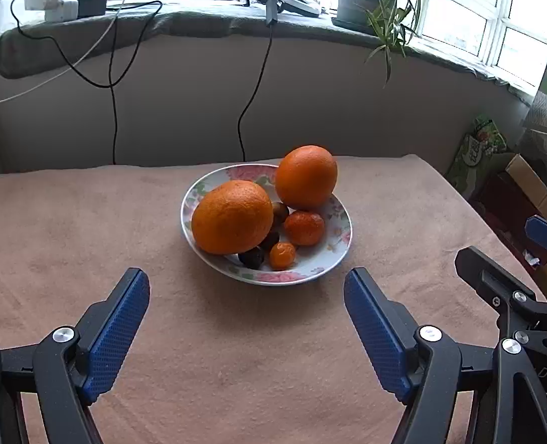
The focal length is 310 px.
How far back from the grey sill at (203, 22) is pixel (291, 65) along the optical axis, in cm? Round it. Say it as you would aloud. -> Nine centimetres
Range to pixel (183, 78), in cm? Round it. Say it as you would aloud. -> Forty-five centimetres
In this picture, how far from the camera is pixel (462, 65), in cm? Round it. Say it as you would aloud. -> Sixty centimetres
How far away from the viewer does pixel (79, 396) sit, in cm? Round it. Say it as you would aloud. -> Six centimetres
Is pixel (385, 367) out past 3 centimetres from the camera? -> Yes
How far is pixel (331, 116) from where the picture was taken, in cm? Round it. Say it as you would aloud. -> Fifty-nine centimetres
